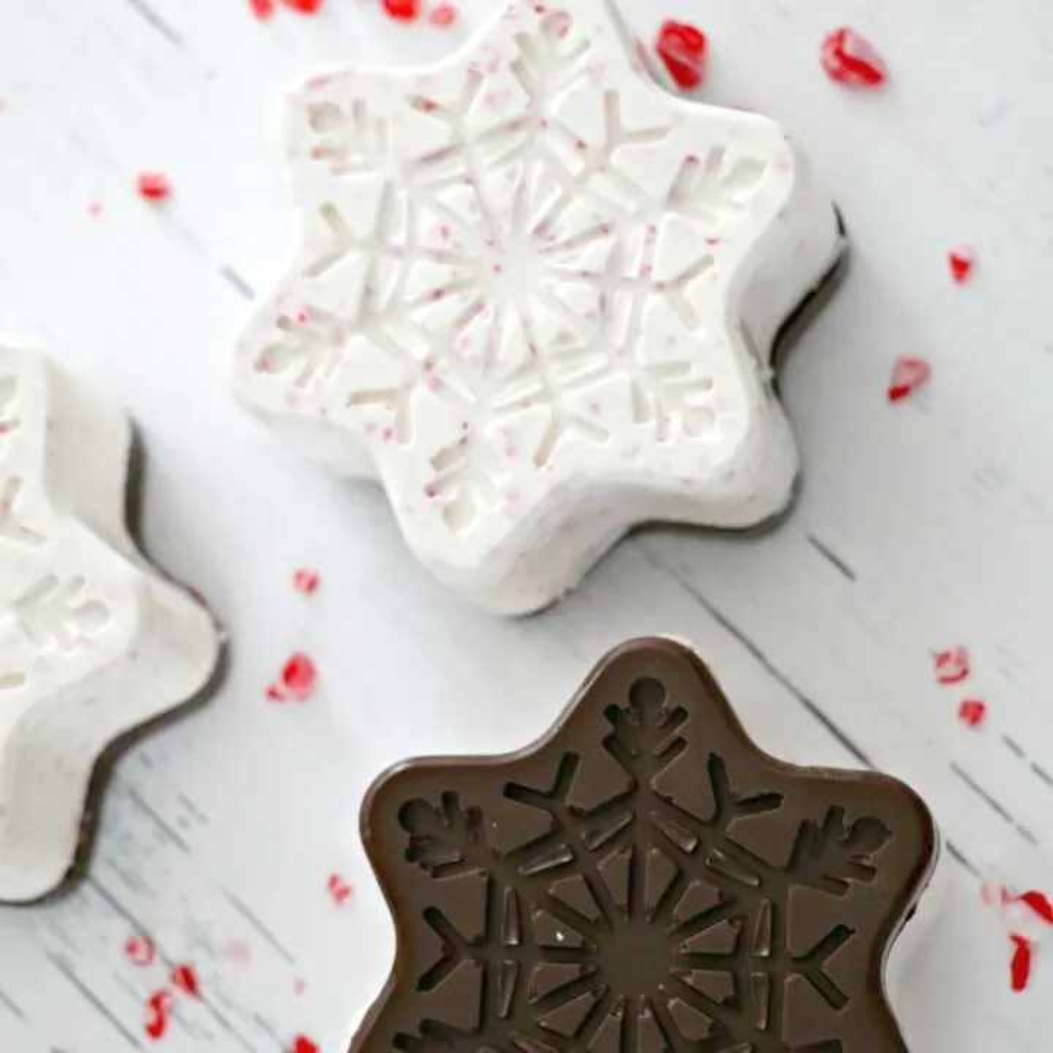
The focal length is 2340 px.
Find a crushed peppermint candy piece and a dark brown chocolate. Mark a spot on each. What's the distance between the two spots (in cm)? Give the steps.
Crushed peppermint candy piece: at (682, 53), depth ≈ 27.9 cm
Dark brown chocolate: at (641, 885), depth ≈ 25.5 cm
Gap in the image plane ≈ 9.6 cm
Depth gap = 27.9 − 25.5 = 2.4 cm
Distance = √(gap in the image plane² + depth gap²) = √(9.6² + 2.4²) = 9.9 cm
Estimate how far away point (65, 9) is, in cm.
29.3
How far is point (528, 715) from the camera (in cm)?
28.0
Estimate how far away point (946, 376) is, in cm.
27.5
